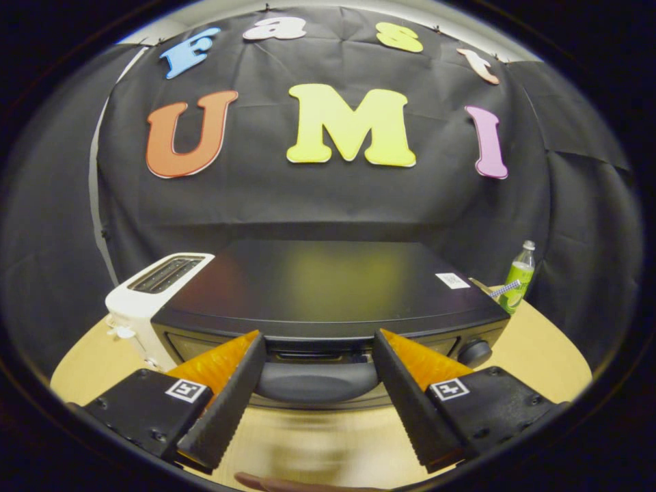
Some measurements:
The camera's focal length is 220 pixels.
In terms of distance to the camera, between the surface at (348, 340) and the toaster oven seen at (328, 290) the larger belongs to the toaster oven seen at (328, 290).
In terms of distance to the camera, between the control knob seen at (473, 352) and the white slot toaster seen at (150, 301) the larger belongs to the white slot toaster.
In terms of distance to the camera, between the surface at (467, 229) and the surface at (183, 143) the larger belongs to the surface at (467, 229).
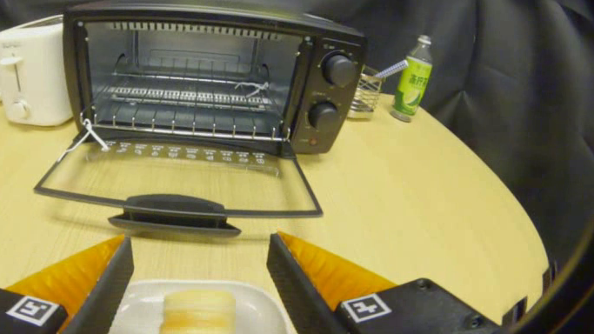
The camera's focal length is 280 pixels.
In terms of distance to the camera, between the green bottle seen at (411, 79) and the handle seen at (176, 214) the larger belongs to the green bottle.
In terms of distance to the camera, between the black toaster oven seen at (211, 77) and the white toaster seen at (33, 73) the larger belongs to the black toaster oven.
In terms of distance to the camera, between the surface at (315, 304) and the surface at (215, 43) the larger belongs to the surface at (215, 43).
